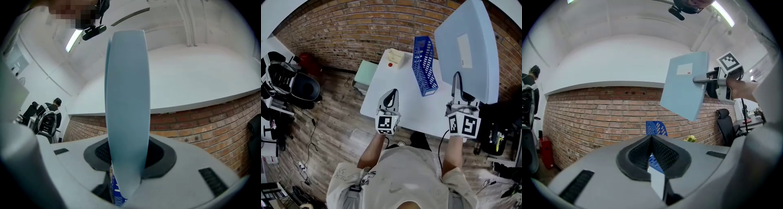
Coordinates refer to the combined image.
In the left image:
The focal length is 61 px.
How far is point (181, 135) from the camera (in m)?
0.352
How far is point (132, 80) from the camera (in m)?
0.064
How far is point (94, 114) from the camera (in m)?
0.787
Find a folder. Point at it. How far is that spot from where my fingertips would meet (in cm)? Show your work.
Where the fingertips would meet: at (127, 132), depth ~ 10.7 cm
Folder: at (127, 110), depth ~ 6.6 cm
Ahead = object depth - fingertip depth = 6.6 - 10.7 = -4.1 cm
Right of the fingertips ~ 0.3 cm
Down from the fingertips ~ -4.6 cm
Total distance = sqrt(ahead**2 + right**2 + down**2) = sqrt((-4.1)**2 + 0.3**2 + (-4.6)**2) = 6.2 cm
